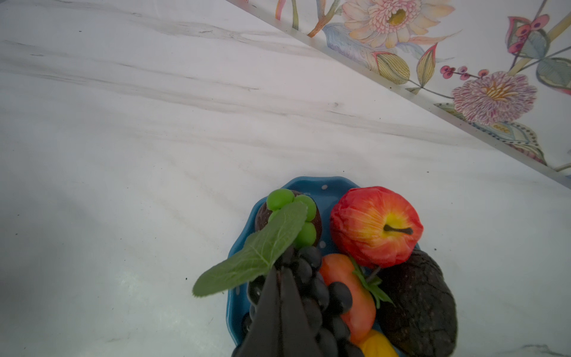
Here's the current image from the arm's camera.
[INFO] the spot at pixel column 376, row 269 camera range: 0.165 m
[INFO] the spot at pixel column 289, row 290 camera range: 0.078 m
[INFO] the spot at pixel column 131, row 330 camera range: 0.178 m
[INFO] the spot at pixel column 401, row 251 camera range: 0.155 m
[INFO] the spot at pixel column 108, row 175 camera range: 0.224 m
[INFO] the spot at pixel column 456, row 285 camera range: 0.222 m
